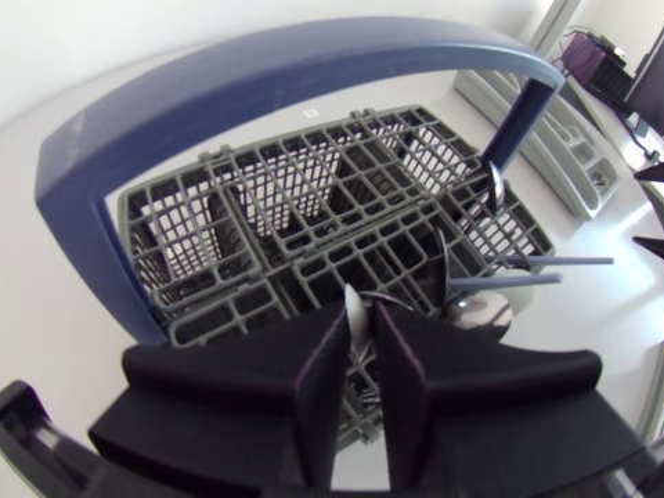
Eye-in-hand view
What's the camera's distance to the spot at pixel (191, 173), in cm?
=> roughly 14.6 centimetres
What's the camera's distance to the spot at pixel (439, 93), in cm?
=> roughly 46.2 centimetres
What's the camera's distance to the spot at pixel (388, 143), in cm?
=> roughly 18.9 centimetres
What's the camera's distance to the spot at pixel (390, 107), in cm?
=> roughly 40.6 centimetres
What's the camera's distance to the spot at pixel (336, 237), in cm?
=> roughly 14.2 centimetres
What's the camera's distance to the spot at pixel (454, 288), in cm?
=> roughly 13.7 centimetres
